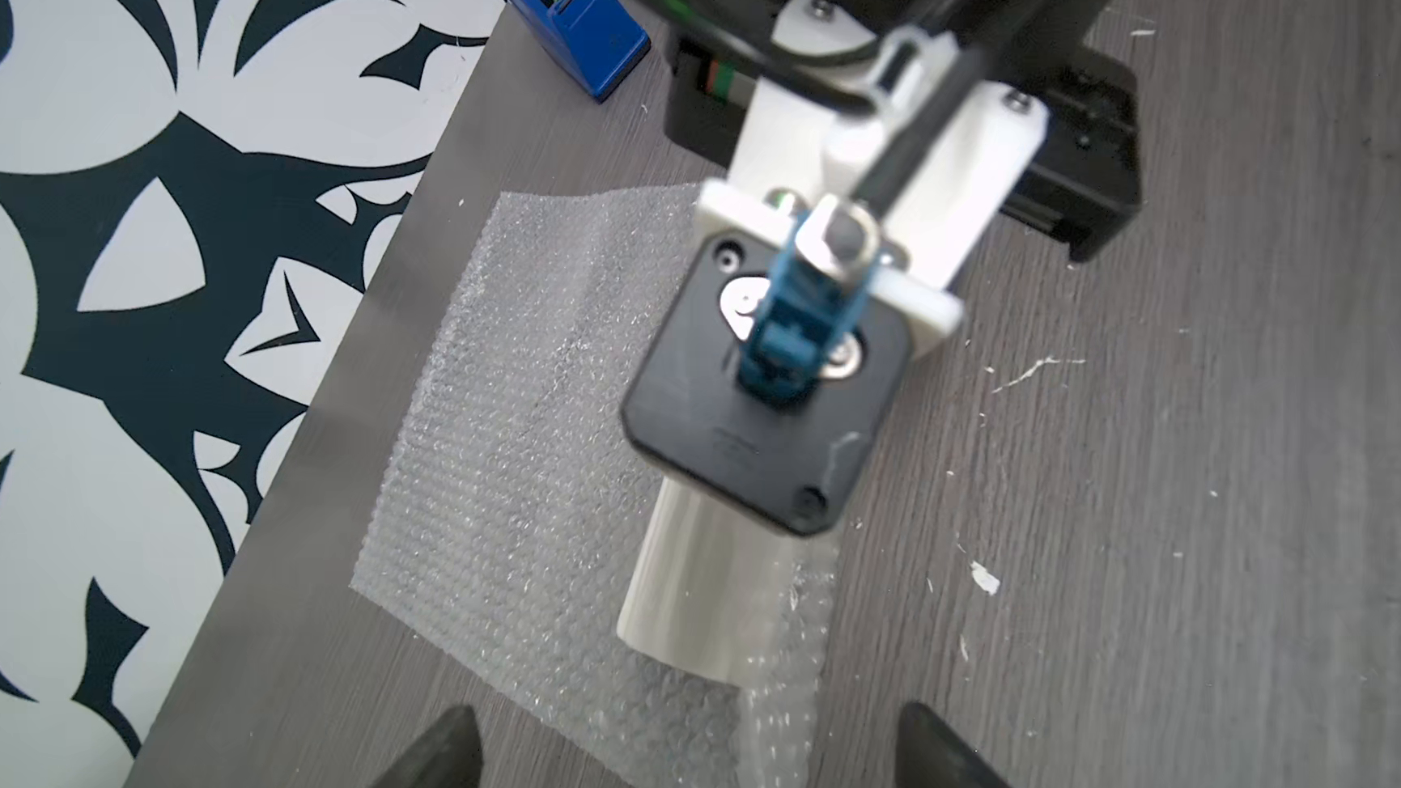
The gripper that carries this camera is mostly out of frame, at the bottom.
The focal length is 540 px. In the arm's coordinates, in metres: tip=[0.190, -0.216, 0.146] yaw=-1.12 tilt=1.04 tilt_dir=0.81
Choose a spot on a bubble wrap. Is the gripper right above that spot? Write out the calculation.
Bubble wrap: pixel (518, 486)
Spot straight below the gripper: (859, 734)
Gap right in the picture: about -0.181 m
Gap up in the picture: about 0.126 m
Picture right, in the arm's axes = (cos(yaw), sin(yaw)) = (cos(-1.12), sin(-1.12)) = (0.436, -0.900)
Picture up, in the arm's axes = (-sin(yaw), cos(yaw)) = (0.900, 0.436)
Move = gap right * picture right + gap up * picture up = -0.181 * (0.436, -0.900) + 0.126 * (0.900, 0.436) = (0.034, 0.218) m
Target = tip + move = (0.190, -0.216) + (0.034, 0.218) = (0.224, 0.002) m
Distance to move = sqrt(0.034^2 + 0.218^2) = 0.221 m
Lined up (within 0.02 m)? 0.221 >= 0.02, so no
